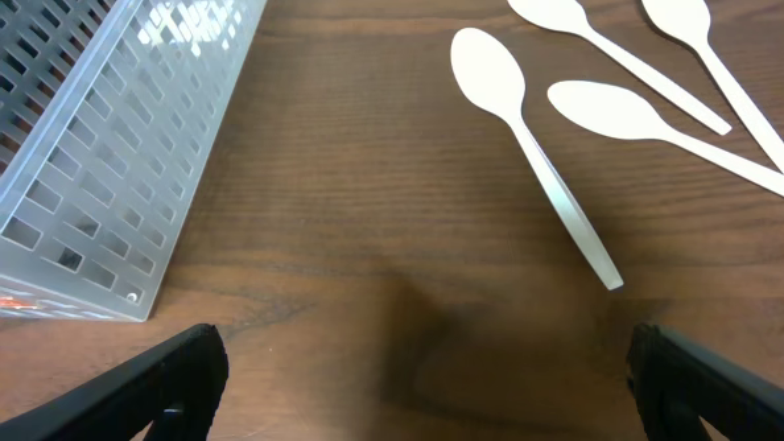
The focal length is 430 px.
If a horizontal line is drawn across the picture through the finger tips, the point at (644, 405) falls below it.
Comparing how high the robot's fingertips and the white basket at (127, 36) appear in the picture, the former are lower.
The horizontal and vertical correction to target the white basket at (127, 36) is 12 cm to the left and 6 cm up.
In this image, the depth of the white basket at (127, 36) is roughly 18 cm.
